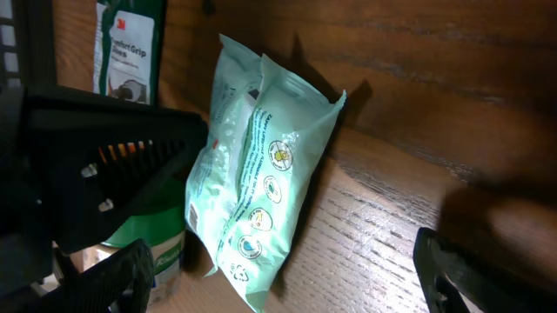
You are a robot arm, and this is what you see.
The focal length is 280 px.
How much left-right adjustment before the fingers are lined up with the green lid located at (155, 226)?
left by 7.6 cm
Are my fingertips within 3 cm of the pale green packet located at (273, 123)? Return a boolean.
false
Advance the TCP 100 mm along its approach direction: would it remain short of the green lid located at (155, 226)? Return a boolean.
false
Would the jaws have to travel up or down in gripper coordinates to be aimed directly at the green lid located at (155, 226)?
down
